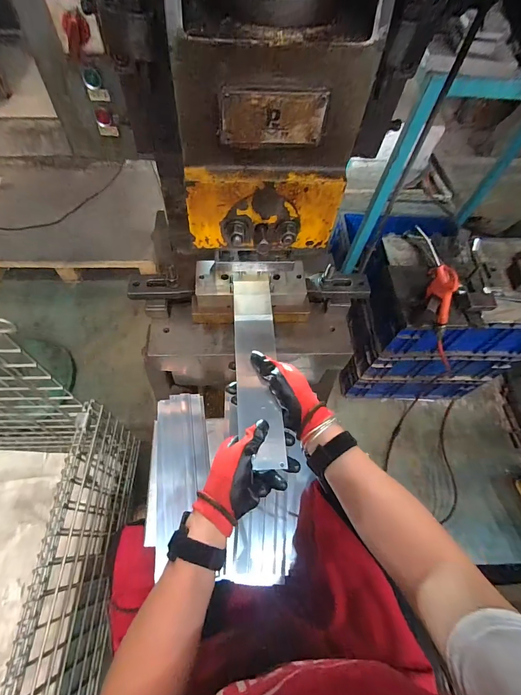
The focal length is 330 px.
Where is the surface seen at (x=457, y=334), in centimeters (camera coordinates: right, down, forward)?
(53.0, -2.9, 92.1)

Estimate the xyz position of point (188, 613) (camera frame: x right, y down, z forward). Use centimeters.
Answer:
(-7.4, 27.3, 31.0)

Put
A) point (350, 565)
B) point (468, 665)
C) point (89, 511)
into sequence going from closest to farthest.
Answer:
point (468, 665)
point (350, 565)
point (89, 511)

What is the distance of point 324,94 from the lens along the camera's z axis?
0.293 metres

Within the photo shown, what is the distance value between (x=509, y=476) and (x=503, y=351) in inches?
17.59

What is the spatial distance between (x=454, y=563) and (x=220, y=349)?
41.9 cm

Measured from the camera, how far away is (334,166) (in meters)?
0.352

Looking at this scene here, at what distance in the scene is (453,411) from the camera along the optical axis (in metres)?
1.255

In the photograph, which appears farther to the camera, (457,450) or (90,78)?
(457,450)

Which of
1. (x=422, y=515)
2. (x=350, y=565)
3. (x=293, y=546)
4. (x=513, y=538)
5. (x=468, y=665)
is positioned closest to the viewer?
(x=468, y=665)

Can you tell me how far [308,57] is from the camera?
0.904ft

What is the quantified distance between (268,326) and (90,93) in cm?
42.9

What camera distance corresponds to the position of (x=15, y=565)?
77.8 centimetres

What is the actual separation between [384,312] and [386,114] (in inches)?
24.75

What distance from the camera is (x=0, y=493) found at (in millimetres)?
866

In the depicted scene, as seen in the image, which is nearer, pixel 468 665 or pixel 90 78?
pixel 468 665

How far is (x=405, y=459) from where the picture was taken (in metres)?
1.131

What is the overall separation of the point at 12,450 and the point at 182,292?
2.773ft

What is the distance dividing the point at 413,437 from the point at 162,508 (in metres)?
0.979

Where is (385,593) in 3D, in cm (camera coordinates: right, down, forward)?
(16.5, 33.1, 42.4)

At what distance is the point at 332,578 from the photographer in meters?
0.462

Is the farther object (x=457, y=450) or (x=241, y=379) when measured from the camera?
(x=457, y=450)

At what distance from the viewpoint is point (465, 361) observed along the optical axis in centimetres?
106.2
